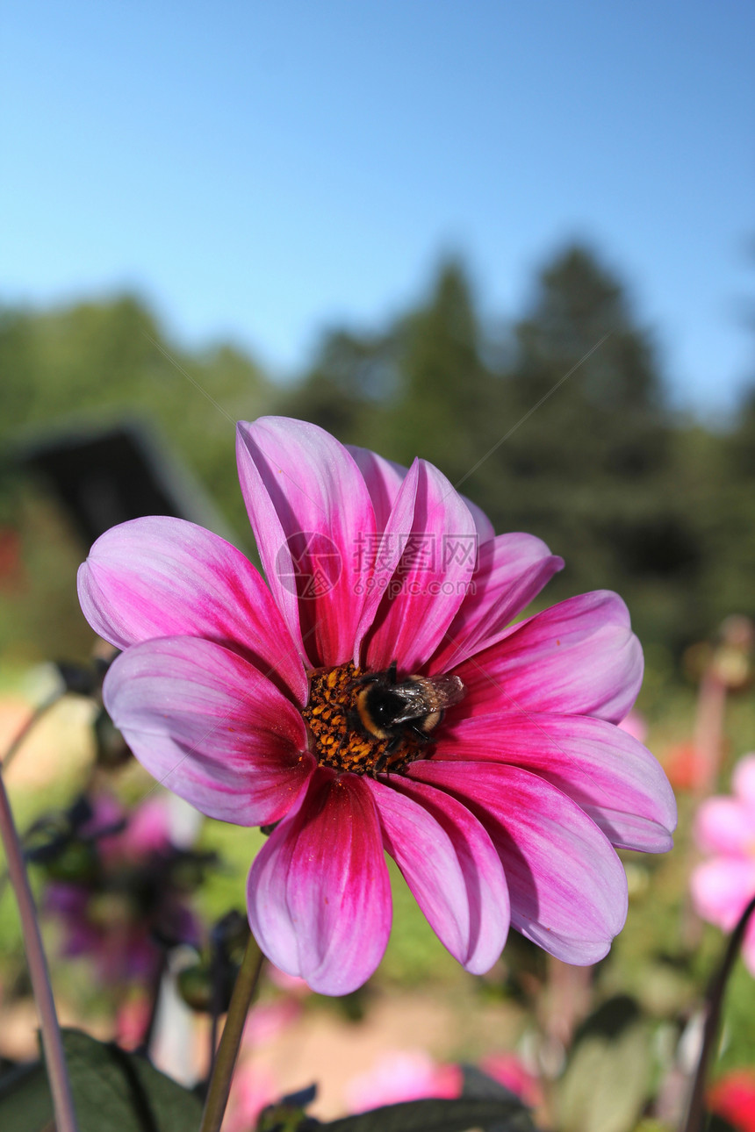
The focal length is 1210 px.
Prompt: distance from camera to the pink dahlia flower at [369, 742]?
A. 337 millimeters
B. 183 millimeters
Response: B.

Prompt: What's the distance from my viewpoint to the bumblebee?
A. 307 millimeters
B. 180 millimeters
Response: B.

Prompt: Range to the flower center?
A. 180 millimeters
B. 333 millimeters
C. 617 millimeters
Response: A.

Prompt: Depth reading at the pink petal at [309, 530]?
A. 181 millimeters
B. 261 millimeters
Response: A.

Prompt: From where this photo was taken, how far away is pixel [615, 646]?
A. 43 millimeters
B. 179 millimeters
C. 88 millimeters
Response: B.

